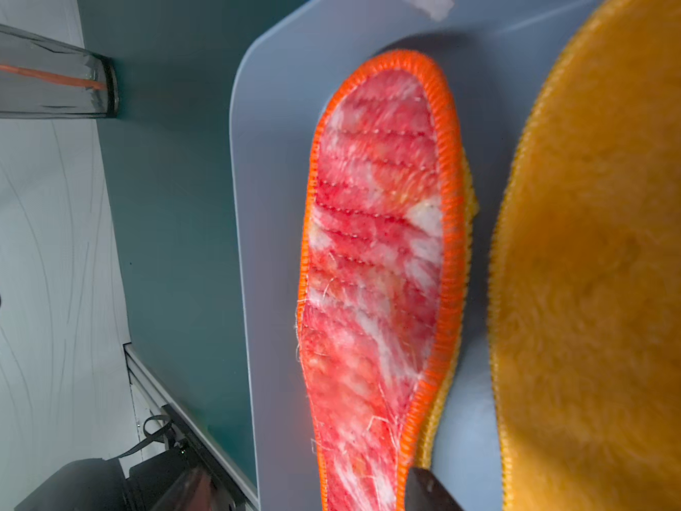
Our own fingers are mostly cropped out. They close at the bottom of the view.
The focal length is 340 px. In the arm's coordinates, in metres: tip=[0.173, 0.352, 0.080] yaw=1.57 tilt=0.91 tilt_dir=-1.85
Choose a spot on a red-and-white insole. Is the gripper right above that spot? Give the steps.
Red-and-white insole: pixel (375, 292)
Going straight down, the gripper lands at: (395, 433)
Offset right in the image ~ -0.012 m
Offset up in the image ~ 0.045 m
Image right, in the arm's axes = (cos(yaw), sin(yaw)) = (cos(1.57), sin(1.57)) = (0.001, 1.000)
Image up, in the arm's axes = (-sin(yaw), cos(yaw)) = (-1.000, 0.001)
Move = offset right * image right + offset up * image up = -0.012 * (0.001, 1.000) + 0.045 * (-1.000, 0.001) = (-0.045, -0.012) m
Goal = tip + move = (0.173, 0.352) + (-0.045, -0.012) = (0.128, 0.340) m
Distance to move = sqrt((-0.045)**2 + (-0.012)**2) = 0.047 m
Lined up (within 0.02 m)? 0.047 >= 0.02, so no
